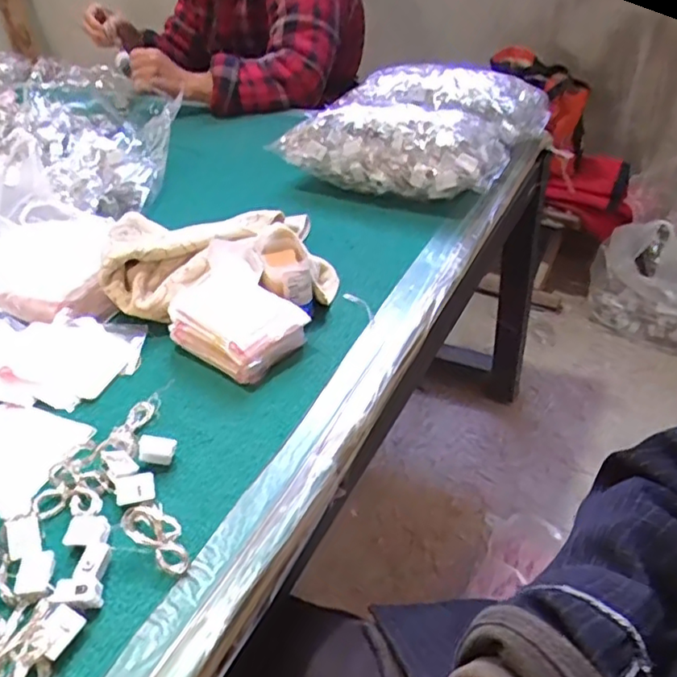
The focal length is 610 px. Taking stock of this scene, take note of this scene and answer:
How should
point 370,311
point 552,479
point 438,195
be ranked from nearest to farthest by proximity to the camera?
point 370,311
point 438,195
point 552,479

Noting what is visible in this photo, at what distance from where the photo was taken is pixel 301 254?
24.71 inches

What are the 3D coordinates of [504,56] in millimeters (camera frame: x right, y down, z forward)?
(420, -713, 1548)

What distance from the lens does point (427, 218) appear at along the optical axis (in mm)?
779

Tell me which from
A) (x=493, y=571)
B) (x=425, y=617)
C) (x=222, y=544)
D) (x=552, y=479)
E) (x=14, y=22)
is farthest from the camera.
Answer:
(x=14, y=22)

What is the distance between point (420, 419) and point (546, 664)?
109.3 centimetres

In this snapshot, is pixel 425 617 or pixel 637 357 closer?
pixel 425 617

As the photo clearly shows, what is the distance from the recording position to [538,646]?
24.0 centimetres

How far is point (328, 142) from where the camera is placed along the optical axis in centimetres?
83.5

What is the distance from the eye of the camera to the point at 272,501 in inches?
18.08

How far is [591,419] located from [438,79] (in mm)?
789

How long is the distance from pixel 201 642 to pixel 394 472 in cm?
88.0

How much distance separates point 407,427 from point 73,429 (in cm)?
88.1

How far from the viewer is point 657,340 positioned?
4.537ft

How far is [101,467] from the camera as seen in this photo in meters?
0.473

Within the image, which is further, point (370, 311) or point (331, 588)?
point (331, 588)

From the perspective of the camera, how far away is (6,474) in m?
0.492

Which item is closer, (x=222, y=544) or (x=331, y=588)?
(x=222, y=544)

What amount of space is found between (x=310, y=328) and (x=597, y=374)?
97.1 cm

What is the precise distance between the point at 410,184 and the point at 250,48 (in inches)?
29.40

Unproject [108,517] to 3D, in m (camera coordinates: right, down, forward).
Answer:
(-0.167, 0.130, 0.444)

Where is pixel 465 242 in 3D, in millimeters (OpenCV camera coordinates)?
(151, -115, 731)

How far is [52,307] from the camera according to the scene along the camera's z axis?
0.624 m
